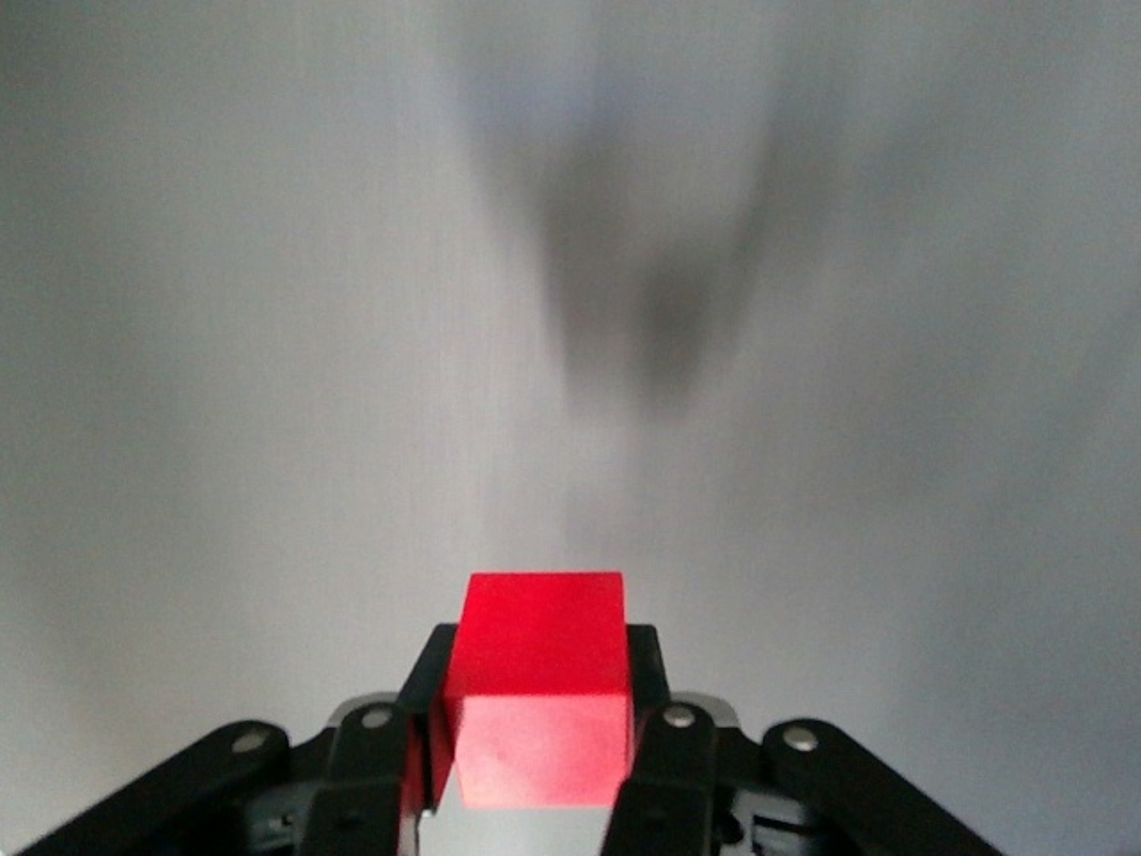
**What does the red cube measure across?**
approx. 3.3 cm

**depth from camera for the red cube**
approx. 12.2 cm

